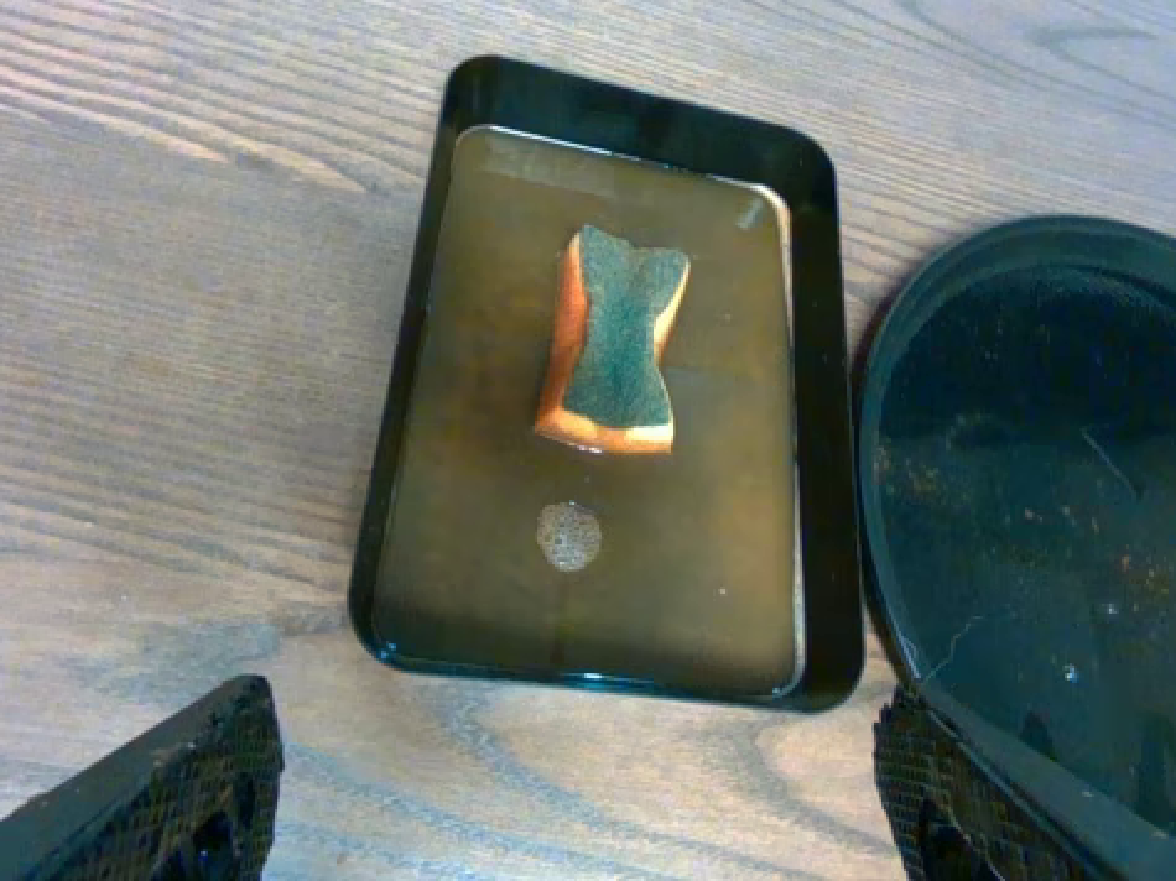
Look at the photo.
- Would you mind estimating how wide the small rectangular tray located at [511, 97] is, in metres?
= 0.189
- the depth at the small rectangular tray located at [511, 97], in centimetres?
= 37.2
